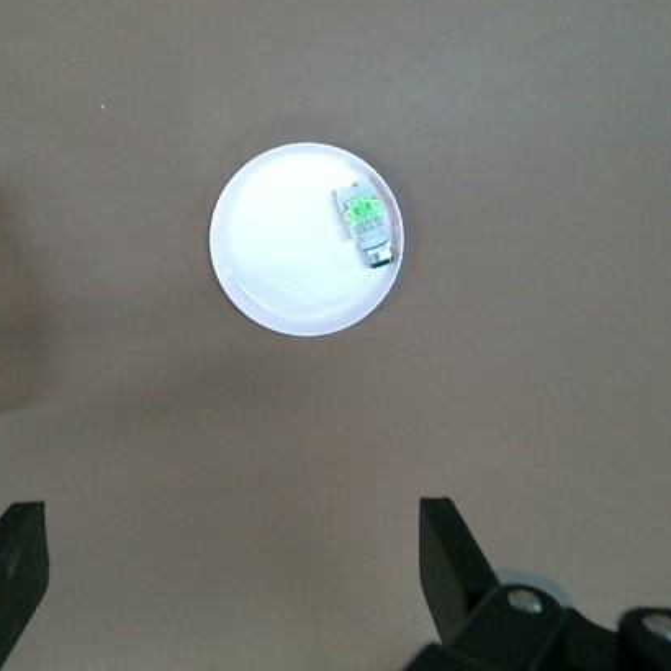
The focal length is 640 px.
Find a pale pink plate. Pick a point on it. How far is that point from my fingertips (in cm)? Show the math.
Where the fingertips would meet: pixel (233, 511), depth ≈ 16.4 cm
Pale pink plate: pixel (282, 252), depth ≈ 62.2 cm
Forward = object depth - fingertip depth = 62.2 - 16.4 = 45.8 cm
Right of the fingertips ≈ 1.8 cm
Down from the fingertips ≈ -8.7 cm
Distance = √(forward² + right² + down²) = √(45.8² + 1.8² + (-8.7)²) = 46.7 cm
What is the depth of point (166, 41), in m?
0.600
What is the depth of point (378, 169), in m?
0.607
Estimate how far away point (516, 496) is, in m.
0.649
